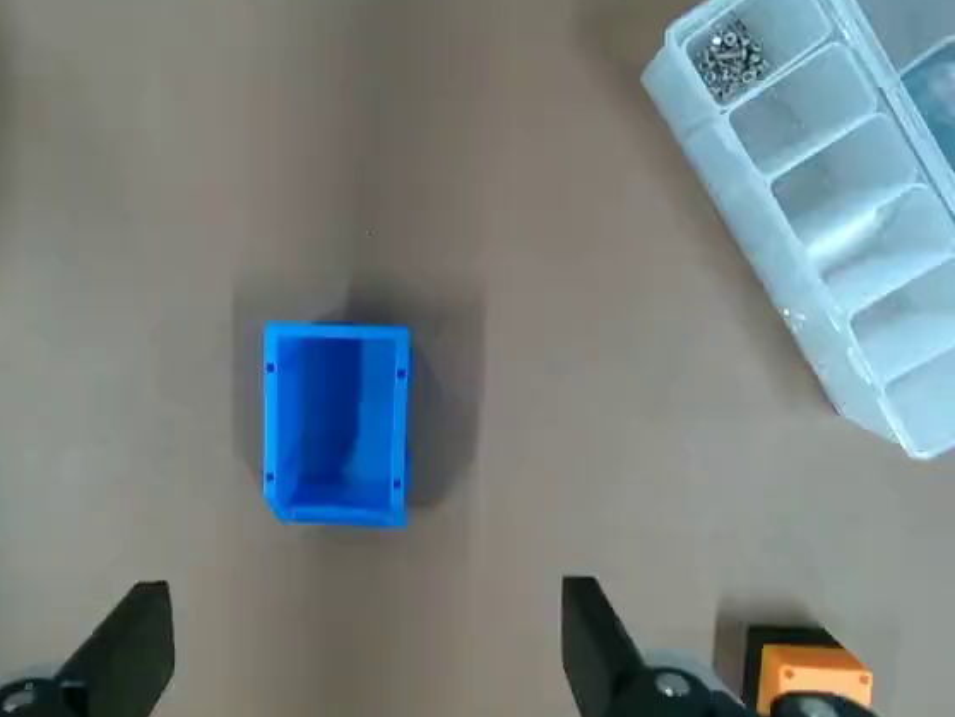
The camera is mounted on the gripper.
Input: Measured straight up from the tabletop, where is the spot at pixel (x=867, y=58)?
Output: 94 millimeters.
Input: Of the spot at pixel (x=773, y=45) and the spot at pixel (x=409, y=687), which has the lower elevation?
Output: The spot at pixel (x=409, y=687).
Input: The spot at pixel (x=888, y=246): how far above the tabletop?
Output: 49 millimeters.
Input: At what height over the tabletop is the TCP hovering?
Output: 432 millimeters.
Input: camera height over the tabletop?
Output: 578 millimeters.
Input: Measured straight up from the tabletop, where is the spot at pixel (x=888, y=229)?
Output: 53 millimeters.
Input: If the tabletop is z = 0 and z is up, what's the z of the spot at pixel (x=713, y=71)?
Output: 15 millimeters.
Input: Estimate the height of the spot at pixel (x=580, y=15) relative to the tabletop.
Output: 0 millimeters.
